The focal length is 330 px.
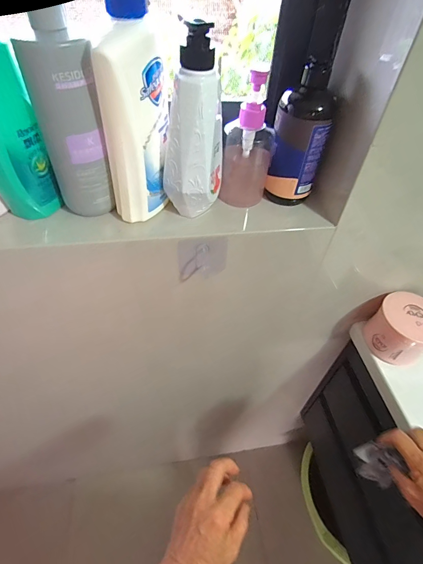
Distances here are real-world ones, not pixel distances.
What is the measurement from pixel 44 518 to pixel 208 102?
1346 millimetres

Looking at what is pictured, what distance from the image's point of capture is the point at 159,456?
1.205m

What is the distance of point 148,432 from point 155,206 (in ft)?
3.516

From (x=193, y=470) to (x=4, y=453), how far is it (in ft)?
2.184

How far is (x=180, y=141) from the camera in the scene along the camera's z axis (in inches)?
14.06

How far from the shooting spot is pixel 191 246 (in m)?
0.425

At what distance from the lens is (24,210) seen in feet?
1.311

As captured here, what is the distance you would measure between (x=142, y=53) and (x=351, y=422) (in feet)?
2.452

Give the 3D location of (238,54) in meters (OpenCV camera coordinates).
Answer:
(0.038, -0.320, 0.461)

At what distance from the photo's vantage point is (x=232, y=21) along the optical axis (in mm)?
441

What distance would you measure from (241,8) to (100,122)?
26.1cm

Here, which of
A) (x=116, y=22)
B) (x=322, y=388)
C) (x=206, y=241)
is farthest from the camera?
(x=322, y=388)

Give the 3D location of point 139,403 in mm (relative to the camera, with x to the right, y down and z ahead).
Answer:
(-280, 474, 1279)

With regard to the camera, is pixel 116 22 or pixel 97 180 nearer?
pixel 116 22

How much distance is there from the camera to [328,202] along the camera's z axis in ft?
1.477

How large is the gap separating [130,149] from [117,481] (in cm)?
121.0

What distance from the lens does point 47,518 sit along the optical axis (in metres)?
1.090

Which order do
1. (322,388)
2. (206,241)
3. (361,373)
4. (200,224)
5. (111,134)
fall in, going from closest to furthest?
(111,134)
(206,241)
(200,224)
(361,373)
(322,388)

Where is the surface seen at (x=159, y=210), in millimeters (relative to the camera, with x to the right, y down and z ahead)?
(-69, -94, 434)

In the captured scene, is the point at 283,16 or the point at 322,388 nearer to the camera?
the point at 283,16

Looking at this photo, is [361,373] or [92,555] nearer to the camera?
[361,373]

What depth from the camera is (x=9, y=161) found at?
34.9 cm

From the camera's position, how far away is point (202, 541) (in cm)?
33.7
